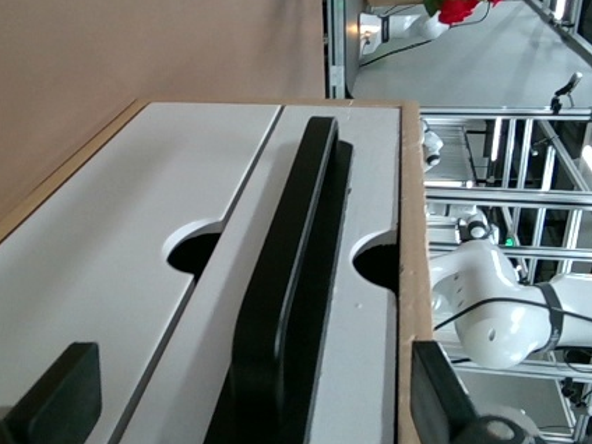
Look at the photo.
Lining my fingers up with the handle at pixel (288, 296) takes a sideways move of 1.0 cm right.
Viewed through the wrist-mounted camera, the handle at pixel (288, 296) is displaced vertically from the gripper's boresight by 1.6 cm up.
